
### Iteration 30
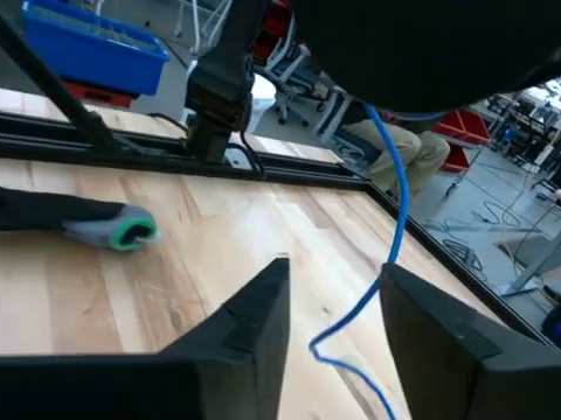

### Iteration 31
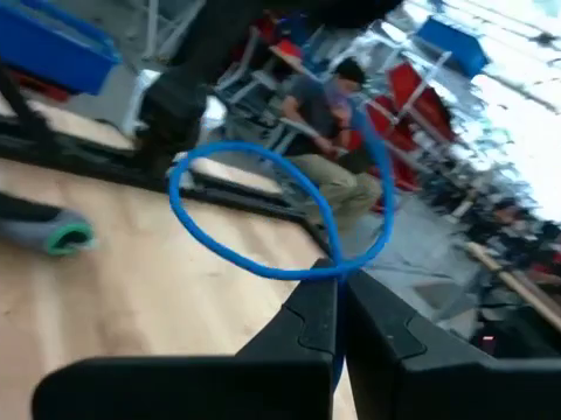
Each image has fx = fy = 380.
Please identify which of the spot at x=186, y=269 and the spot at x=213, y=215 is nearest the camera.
The spot at x=186, y=269
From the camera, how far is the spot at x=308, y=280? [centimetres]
9.0 cm
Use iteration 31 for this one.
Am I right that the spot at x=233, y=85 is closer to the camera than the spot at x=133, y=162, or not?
No
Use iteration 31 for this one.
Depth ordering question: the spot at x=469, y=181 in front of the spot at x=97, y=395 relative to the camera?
No
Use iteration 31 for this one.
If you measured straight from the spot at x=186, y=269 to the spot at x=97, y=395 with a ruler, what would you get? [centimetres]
46.2 cm
